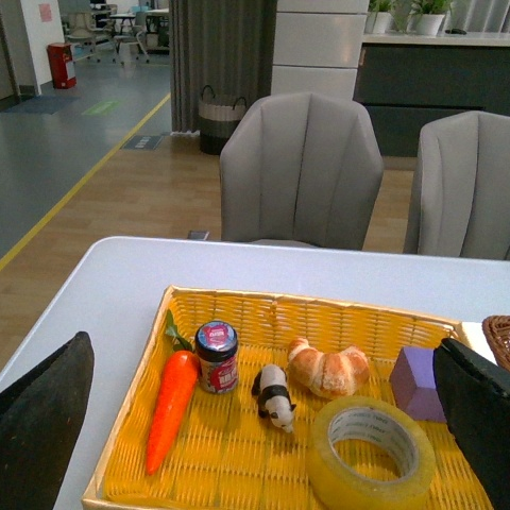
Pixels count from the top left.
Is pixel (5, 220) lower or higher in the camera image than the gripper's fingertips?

higher

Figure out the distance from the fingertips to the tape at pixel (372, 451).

0.413 m

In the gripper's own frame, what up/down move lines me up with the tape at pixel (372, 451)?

0.325 m down

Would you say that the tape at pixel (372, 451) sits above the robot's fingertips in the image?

no

